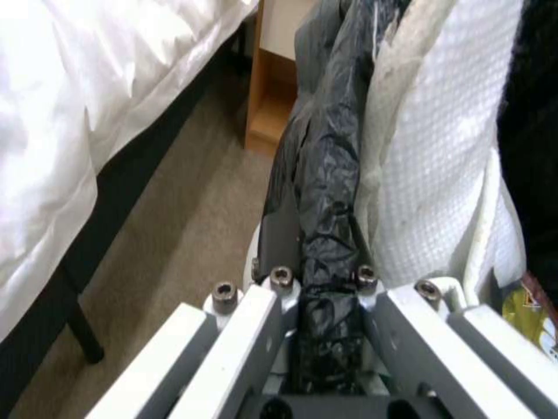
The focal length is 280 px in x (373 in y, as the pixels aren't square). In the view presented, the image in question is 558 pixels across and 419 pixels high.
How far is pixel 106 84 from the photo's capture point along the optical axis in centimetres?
27.8

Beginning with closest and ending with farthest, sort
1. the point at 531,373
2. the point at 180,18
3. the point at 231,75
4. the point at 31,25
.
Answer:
the point at 531,373 < the point at 31,25 < the point at 180,18 < the point at 231,75

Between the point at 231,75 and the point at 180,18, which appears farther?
the point at 231,75

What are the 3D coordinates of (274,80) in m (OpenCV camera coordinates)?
(-0.008, -0.372, 1.083)

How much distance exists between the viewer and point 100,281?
25.27 inches

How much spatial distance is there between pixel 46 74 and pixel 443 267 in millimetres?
290

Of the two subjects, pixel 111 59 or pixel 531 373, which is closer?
pixel 531 373

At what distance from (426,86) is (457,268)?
7.8 cm

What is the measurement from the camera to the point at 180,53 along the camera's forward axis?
0.41m

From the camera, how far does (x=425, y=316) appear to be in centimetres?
7.6

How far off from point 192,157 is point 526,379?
2.998ft

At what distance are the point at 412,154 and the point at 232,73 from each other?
3.891 feet

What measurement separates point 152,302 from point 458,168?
66.0cm

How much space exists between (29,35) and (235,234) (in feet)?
1.96

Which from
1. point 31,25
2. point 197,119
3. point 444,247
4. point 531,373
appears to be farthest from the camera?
point 197,119

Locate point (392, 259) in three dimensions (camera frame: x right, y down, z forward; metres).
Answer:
(0.051, 0.016, 0.124)

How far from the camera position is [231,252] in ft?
2.47

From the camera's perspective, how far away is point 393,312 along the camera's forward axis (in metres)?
0.08

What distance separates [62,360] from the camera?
1.802 feet

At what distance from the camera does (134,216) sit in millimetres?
750

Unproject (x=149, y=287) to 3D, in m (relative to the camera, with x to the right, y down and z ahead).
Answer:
(-0.296, 0.135, 0.660)

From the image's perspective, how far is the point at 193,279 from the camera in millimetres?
693
